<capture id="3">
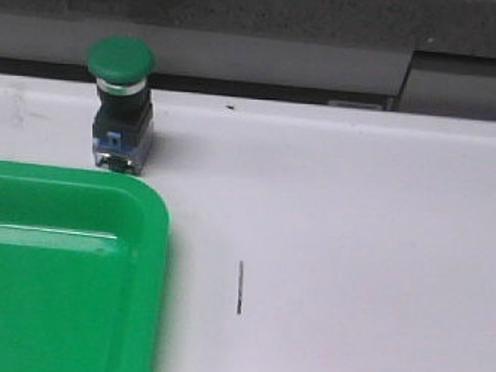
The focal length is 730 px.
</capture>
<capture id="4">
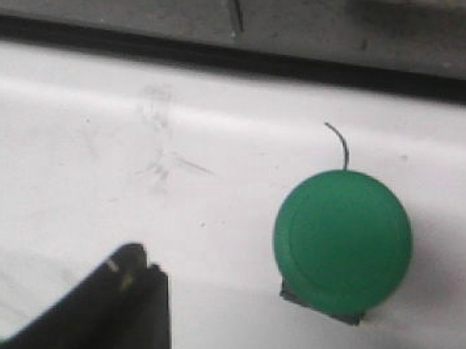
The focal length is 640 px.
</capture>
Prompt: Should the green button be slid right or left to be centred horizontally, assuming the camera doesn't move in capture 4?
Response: Left.

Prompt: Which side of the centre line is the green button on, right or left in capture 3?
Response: Left.

